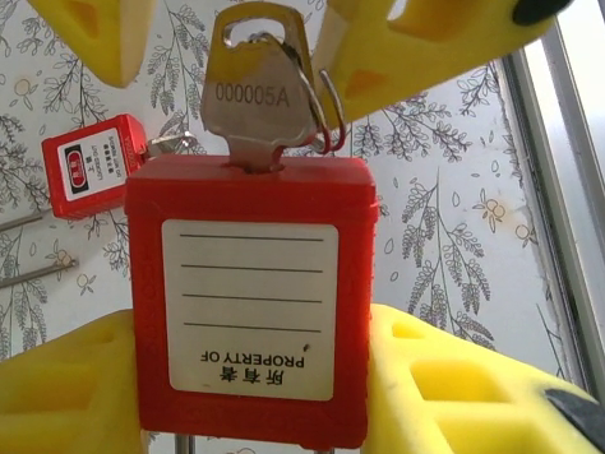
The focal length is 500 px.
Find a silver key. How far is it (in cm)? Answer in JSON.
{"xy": [255, 92], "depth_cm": 7.7}
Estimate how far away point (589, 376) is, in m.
0.20
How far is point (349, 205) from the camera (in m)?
0.07
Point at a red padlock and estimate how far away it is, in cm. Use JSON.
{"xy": [248, 296], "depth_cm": 7.5}
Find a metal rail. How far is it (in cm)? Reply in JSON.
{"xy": [586, 194], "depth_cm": 21.6}
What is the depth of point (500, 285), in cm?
21.3
